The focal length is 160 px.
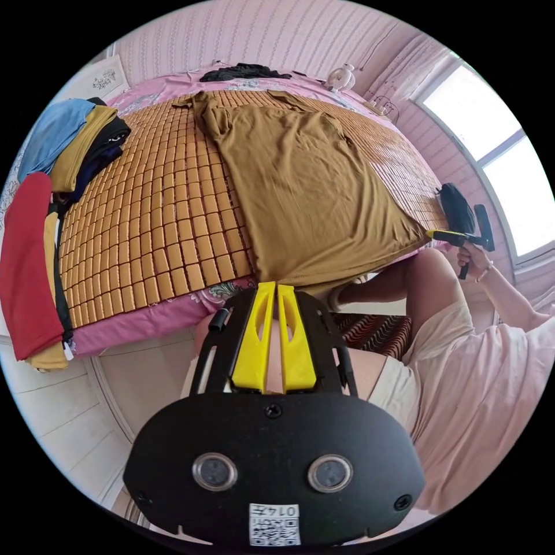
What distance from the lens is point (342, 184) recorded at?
15.18 inches

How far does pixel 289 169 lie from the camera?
1.138 feet

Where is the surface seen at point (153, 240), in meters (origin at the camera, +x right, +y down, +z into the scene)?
(-0.231, -0.079, 0.243)

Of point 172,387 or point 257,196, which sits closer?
point 257,196

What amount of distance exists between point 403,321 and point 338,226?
0.332 metres

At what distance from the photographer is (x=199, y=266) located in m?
0.257

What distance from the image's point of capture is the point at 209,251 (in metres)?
0.267

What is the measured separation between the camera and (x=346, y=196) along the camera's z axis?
14.87 inches

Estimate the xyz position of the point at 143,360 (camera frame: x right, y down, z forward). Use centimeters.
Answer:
(-74.6, 42.4, 64.9)

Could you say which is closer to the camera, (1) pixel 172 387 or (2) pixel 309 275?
(2) pixel 309 275

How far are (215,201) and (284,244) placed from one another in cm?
16.4

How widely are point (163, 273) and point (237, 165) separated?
0.285 metres

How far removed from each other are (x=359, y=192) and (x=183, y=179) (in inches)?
18.00

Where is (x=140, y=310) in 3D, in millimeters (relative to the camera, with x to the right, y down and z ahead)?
(-241, 47, 222)

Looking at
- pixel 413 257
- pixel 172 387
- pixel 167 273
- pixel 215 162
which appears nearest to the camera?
pixel 167 273

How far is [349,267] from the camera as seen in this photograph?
34.3 centimetres

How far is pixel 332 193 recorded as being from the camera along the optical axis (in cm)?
36.7

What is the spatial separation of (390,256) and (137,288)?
60.1 centimetres

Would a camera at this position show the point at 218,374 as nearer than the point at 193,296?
Yes

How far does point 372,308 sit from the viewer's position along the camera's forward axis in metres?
1.029

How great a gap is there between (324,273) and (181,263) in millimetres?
268

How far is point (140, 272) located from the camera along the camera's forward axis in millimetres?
229

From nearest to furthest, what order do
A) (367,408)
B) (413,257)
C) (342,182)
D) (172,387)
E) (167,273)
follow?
(367,408) → (167,273) → (342,182) → (413,257) → (172,387)
